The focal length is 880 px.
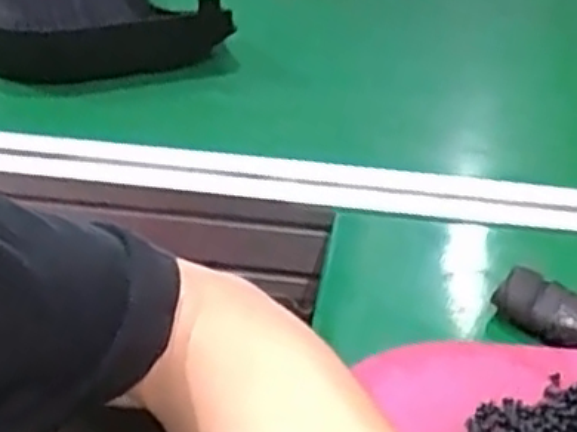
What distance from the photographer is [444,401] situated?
0.393 m

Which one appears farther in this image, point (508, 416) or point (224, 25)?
point (224, 25)

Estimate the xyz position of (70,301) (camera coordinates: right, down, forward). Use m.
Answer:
(-0.074, 0.029, 0.303)

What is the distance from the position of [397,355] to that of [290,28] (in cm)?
115.7

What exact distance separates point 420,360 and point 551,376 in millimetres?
60

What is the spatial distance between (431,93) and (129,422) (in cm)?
71.5

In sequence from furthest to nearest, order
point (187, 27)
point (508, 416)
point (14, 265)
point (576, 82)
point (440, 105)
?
point (440, 105), point (576, 82), point (187, 27), point (508, 416), point (14, 265)

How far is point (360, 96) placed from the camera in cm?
156.7

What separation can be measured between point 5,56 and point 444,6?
76.8 cm

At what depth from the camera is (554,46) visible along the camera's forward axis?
1204mm

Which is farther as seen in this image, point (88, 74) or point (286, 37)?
point (286, 37)

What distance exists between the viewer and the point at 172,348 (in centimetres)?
32.5

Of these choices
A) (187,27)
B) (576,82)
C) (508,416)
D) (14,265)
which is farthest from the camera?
(576,82)

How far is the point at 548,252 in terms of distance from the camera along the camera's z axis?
0.488 m

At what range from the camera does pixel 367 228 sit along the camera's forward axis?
1.675 ft

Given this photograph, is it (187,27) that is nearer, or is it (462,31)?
(187,27)

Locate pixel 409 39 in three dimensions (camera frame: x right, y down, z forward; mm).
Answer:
(190, -279, 1364)

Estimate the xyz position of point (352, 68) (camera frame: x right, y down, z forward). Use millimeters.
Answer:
(112, -256, 1508)

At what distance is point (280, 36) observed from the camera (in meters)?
1.535

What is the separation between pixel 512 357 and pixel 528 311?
0.031m

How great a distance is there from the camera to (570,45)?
118.5 cm

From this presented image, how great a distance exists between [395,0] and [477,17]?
13.3cm

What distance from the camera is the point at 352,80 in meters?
1.533
